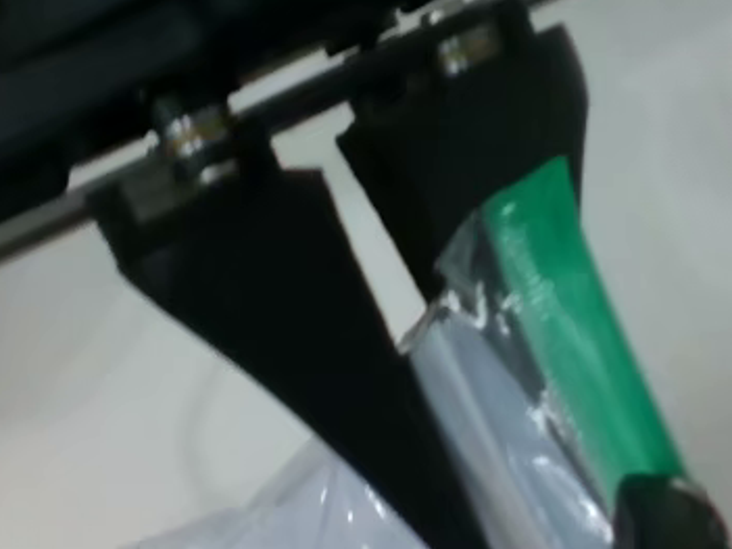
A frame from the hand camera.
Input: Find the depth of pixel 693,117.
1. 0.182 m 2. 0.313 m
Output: 2
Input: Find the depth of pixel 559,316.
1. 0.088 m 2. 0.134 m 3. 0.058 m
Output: 2
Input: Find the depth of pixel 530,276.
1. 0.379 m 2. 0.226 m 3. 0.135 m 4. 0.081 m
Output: 3
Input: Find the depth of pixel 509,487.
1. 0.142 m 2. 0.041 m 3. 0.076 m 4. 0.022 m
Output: 1
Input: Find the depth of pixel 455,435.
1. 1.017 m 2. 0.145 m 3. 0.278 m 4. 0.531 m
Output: 2
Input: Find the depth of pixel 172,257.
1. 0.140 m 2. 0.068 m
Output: 1
